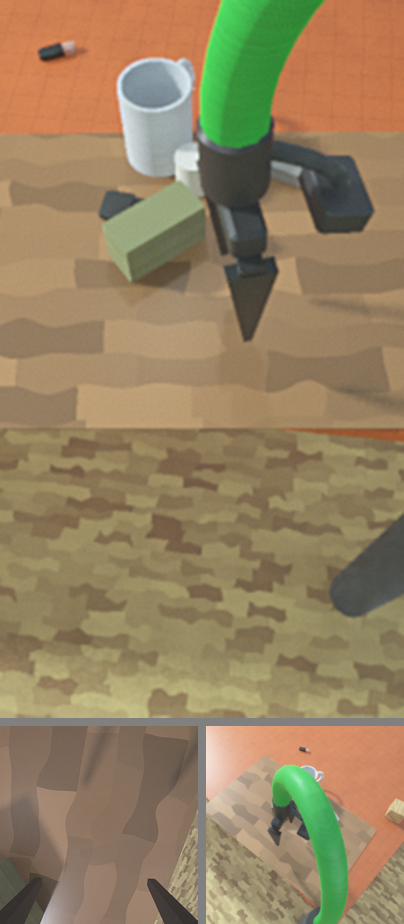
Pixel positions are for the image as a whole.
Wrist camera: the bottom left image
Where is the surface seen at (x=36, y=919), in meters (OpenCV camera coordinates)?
(-0.079, 0.118, 0.168)

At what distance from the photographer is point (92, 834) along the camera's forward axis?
0.541 feet

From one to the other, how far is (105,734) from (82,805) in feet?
0.254

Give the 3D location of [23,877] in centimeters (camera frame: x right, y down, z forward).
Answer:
(-9.8, 6.8, 17.3)

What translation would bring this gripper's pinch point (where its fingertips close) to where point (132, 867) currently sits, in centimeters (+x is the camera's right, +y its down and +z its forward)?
(4.6, 0.7, 6.1)

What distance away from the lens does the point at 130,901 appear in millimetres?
188

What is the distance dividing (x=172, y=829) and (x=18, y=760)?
0.630 ft

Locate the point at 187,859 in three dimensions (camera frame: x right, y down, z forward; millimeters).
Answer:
(712, 276, 1134)

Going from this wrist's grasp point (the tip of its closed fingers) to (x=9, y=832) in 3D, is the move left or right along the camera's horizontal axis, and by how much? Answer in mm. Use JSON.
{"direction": "left", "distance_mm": 104}

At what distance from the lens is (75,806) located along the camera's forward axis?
0.514 feet

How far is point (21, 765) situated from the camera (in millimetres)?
145

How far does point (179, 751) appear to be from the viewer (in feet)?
0.491

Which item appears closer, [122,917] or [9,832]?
[9,832]

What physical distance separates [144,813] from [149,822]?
1.4 cm

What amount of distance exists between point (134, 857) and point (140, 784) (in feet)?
0.290

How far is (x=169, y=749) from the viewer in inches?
5.85

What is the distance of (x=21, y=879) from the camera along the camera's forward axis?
17.2cm

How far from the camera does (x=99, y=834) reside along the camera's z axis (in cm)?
16.5

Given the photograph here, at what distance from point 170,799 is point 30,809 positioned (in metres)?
0.161

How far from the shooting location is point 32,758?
0.144m

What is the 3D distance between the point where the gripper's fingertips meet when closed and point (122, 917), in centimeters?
11.9

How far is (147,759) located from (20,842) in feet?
0.574
